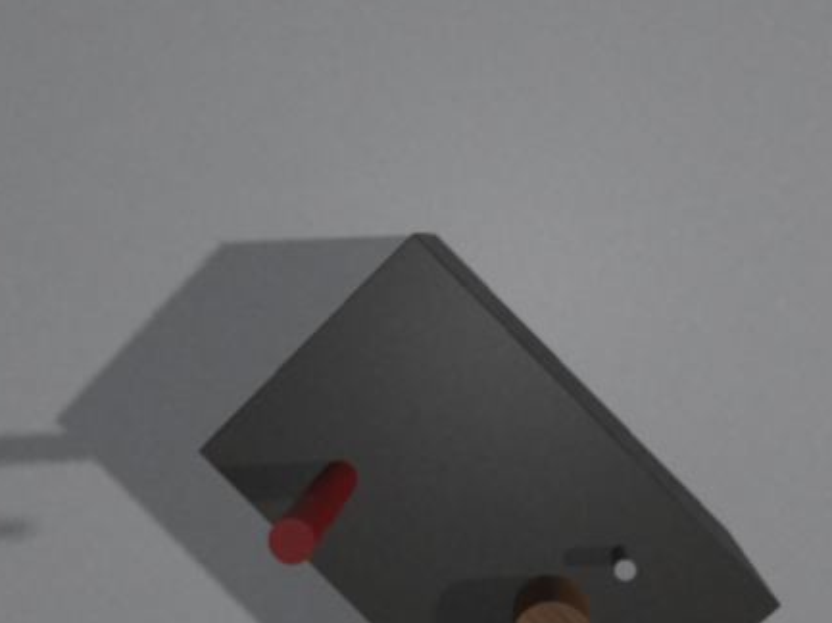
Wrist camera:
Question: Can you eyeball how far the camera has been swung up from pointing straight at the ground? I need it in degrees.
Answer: 8

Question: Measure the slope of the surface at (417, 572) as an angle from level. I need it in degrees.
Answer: 0

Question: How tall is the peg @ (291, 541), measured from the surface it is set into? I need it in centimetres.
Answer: 4.8

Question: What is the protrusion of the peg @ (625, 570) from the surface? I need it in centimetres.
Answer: 1.0

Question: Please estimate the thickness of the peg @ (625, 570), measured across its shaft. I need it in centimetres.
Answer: 0.5

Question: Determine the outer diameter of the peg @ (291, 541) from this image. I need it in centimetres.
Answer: 0.9

